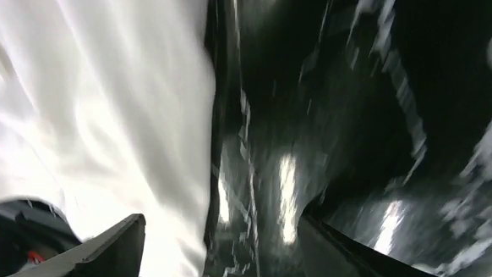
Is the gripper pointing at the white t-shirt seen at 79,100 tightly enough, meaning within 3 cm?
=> no
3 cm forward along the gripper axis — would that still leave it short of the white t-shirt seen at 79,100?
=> yes
